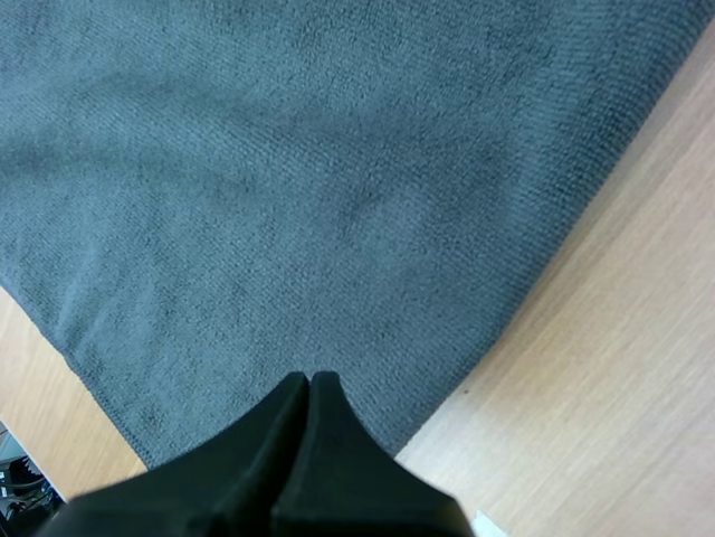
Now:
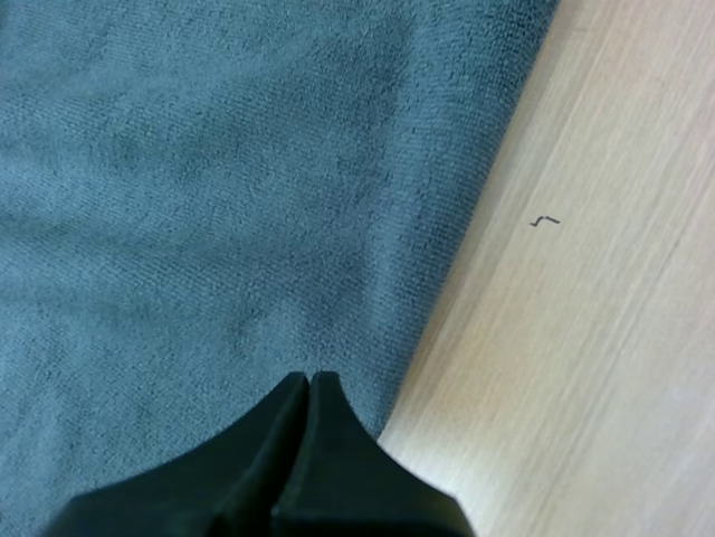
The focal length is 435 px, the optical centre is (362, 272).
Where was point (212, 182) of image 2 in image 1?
[335, 48]
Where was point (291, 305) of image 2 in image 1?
[415, 192]
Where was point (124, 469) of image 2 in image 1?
[215, 342]
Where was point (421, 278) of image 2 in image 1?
[579, 174]
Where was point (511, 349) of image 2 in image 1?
[665, 274]
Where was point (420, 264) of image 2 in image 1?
[581, 158]
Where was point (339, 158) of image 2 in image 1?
[489, 27]
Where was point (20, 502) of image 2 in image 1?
[119, 357]
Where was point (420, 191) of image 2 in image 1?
[596, 70]
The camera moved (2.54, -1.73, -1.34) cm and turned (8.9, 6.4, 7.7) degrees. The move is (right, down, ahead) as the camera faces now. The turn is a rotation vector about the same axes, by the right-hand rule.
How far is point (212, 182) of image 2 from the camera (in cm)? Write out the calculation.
Same point in image 1: (335, 48)
Lens distortion: small
Corrected for the turn = (335, 48) rotated by (-8.9, -6.4, -7.7) degrees = (265, 133)
Disparity in x = 265 - 212 = 53 px
Pixels from centre = 265 - 362 = -97 px
Depth = (focal length * move right - pixels from centre * move ahead) / disparity = (435 * 2.54 - (-97) * (-1.34)) / 53 = (1104.9 - 129.98) / 53 = 974.92 / 53 = 18.4 cm
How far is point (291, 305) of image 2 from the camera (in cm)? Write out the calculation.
Same point in image 1: (415, 192)
Lens distortion: small
Corrected for the turn = (415, 192) rotated by (-8.9, -6.4, -7.7) degrees = (359, 258)
Disparity in x = 359 - 291 = 68 px
Pixels from centre = 359 - 362 = -3 px
Depth = (focal length * move right - pixels from centre * move ahead) / disparity = (435 * 2.54 - (-3) * (-1.34)) / 68 = (1104.9 - 4.02) / 68 = 1100.88 / 68 = 16.2 cm
